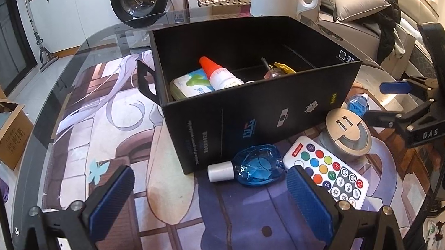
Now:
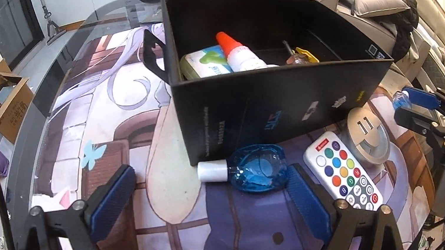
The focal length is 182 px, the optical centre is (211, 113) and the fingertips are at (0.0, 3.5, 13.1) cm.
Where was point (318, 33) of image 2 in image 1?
[294, 47]
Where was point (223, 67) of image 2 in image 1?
[206, 88]
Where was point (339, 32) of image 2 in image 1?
[312, 43]
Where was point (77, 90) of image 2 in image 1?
[78, 115]
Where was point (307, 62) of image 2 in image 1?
[282, 74]
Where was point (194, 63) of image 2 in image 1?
[181, 86]
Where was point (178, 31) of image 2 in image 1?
[165, 58]
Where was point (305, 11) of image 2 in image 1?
[280, 28]
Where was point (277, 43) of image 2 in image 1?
[255, 61]
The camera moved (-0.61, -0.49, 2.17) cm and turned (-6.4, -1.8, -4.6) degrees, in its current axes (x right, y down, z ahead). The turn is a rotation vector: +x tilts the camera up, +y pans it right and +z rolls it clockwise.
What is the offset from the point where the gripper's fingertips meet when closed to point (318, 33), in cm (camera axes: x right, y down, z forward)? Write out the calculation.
In image 1: (294, 47)
Lens distortion: too large to triangulate
Depth by eye: about 17.5 cm
Right of the camera: about 12.9 cm
Down from the camera: about -9.6 cm
From the fingertips = (right, down, depth) - fingertips = (12.9, -9.6, 17.5) - (0.0, 3.5, 13.1) = (12.9, -13.1, 4.4) cm
Between the fingers? no
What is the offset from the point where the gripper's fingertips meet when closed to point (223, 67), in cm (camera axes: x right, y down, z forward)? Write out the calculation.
In image 1: (206, 88)
Lens distortion: small
Corrected for the turn = (206, 88) rotated by (6.4, 1.8, 4.6) degrees = (215, 67)
Parallax in x = 215 - 223 = -8 px, too small to triangulate
Depth by eye: about 15.3 cm
Right of the camera = (x - centre x) * depth / focal length = (223 - 211) * 15.3 / 182 = 1.0 cm
Down from the camera = (y - centre y) * depth / focal length = (67 - 113) * 15.3 / 182 = -3.9 cm
From the fingertips = (right, down, depth) - fingertips = (1.0, -3.9, 15.3) - (0.0, 3.5, 13.1) = (1.0, -7.4, 2.2) cm
Between the fingers? no
